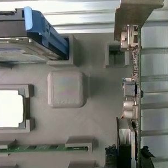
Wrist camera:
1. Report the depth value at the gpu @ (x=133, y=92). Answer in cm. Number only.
14.5
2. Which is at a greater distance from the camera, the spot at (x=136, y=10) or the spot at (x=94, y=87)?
spot at (x=94, y=87)
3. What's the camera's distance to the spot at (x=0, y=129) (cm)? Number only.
31.4
